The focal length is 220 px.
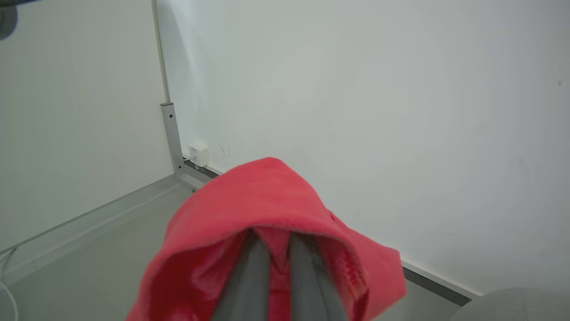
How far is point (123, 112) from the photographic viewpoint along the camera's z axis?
681mm

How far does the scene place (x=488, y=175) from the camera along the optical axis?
46.0cm

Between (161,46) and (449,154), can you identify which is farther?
(161,46)

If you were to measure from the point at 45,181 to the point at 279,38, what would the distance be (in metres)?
0.755

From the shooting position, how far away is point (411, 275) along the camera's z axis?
0.653 meters

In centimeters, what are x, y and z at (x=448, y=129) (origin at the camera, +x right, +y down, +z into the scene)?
(35.9, -10.5, 47.2)

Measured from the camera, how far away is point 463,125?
0.453 meters

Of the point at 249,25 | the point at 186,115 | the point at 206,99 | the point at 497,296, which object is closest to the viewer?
the point at 497,296

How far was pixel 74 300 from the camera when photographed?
53.7 cm

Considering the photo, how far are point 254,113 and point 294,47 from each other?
0.254 metres

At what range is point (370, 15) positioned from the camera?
0.470m

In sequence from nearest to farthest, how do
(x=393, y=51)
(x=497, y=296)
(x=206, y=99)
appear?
(x=497, y=296) < (x=393, y=51) < (x=206, y=99)

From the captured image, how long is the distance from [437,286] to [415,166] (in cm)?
37.5

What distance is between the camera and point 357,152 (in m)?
0.611

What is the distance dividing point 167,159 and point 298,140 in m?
0.541

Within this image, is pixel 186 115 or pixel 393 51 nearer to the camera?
pixel 393 51

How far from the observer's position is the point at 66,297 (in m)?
0.539

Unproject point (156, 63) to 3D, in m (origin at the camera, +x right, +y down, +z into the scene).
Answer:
(-0.423, -0.378, 0.713)

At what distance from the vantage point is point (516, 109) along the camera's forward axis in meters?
0.394

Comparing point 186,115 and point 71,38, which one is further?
point 186,115

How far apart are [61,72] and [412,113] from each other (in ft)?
2.839

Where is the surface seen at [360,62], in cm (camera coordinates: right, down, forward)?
(18.1, -27.5, 51.8)

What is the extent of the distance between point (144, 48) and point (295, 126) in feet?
1.730
